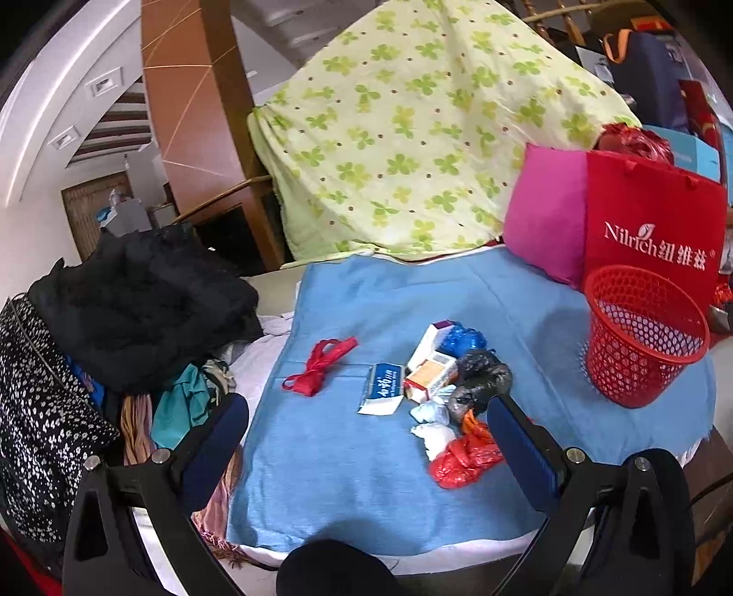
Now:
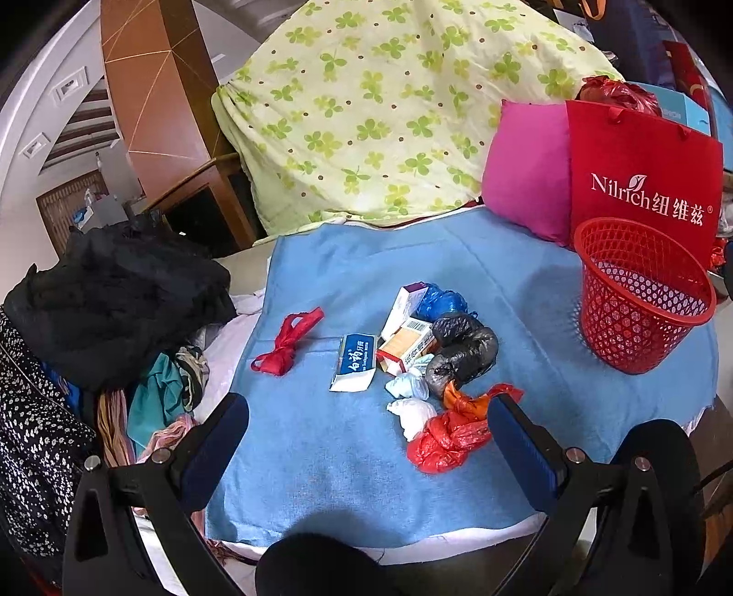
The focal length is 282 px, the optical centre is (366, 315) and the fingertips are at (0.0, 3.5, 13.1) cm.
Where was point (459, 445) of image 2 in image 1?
[476, 464]
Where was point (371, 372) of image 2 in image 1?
[398, 398]
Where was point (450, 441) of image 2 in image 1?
[468, 460]
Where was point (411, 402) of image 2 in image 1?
[435, 426]
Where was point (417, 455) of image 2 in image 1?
[439, 471]
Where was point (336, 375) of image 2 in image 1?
[365, 399]
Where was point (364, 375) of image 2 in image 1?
[391, 400]
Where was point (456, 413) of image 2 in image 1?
[474, 437]
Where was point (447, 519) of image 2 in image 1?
[462, 529]
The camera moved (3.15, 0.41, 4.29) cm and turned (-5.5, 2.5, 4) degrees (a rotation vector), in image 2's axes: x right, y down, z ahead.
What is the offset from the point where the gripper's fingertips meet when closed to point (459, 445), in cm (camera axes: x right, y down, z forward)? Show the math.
Match in image 1: (476, 464)
Lens distortion: too large to triangulate
Depth ≈ 24.5 cm
Right of the camera ≈ 9.2 cm
Down from the camera ≈ 12.8 cm
From the fingertips = (right, down, depth) − fingertips = (9.2, 12.8, 24.5) − (0.0, 3.5, 13.1) = (9.2, 9.3, 11.4) cm
Is that point where the fingertips would close? no
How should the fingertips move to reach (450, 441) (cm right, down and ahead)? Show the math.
Match in image 1: (468, 460)
Lens distortion: too large to triangulate
Depth ≈ 25.2 cm
Right of the camera ≈ 8.4 cm
Down from the camera ≈ 12.6 cm
From the fingertips = (right, down, depth) − fingertips = (8.4, 12.6, 25.2) − (0.0, 3.5, 13.1) = (8.4, 9.1, 12.1) cm
Is that point where the fingertips would close? no
